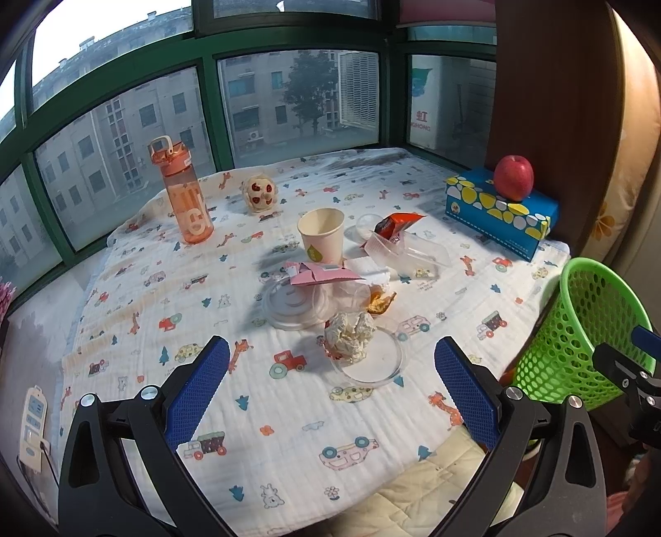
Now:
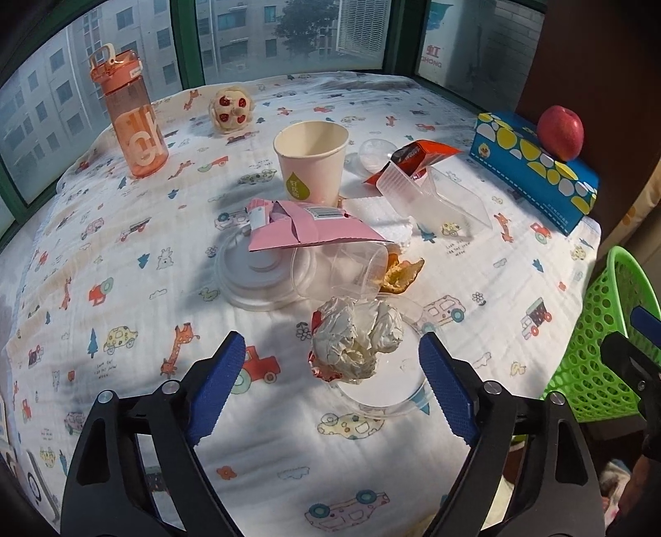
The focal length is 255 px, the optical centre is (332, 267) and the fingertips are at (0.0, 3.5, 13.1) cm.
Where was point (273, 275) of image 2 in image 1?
[301, 307]
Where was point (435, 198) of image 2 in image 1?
[406, 253]
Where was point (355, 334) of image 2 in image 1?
[345, 324]
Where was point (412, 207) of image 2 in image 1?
[390, 261]
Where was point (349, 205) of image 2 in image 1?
[348, 263]
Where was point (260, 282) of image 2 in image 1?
[293, 311]
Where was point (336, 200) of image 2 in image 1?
[341, 260]
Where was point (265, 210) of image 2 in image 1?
[295, 268]
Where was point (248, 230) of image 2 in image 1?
[284, 281]
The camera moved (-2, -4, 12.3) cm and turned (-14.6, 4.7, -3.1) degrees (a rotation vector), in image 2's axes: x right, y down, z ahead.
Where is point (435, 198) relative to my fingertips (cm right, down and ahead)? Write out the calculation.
Same point in image 1: (406, 253)
Lens distortion: too large to triangulate
Depth by eye ≈ 21.2 cm
Right of the camera ≈ 9.3 cm
Down from the camera ≈ -6.2 cm
From the fingertips = (right, down, depth) − fingertips = (9.3, -6.2, 21.2) − (0.0, 3.5, 13.1) = (9.3, -9.7, 8.1) cm
Between the fingers? no
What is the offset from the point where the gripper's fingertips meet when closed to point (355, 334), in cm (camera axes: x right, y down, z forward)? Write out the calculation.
Same point in image 1: (345, 324)
Lens distortion: small
With the camera's turn undone = (345, 324) rotated by (14.6, -4.7, 3.1) degrees = (323, 258)
Disparity in y = 258 − 334 = -76 px
Pixels from centre = 258 − 267 = -9 px
Depth = (focal length × move down − pixels from centre × move ahead) ÷ disparity = (255 × (-4) − (-9) × 12.3) ÷ (-76) = (-1020 − (-110.7)) ÷ (-76) = -909.3 ÷ (-76) = 12.0 cm
Right of the camera = (x − centre x) × depth ÷ focal length = (355 − 332) × 12.0 ÷ 255 = 1.1 cm
Down from the camera = (y − centre y) × depth ÷ focal length = (334 − 267) × 12.0 ÷ 255 = 3.2 cm
From the fingertips = (right, down, depth) − fingertips = (1.1, 3.2, 12.0) − (0.0, 3.5, 13.1) = (1.1, -0.3, -1.1) cm
Between the fingers? yes
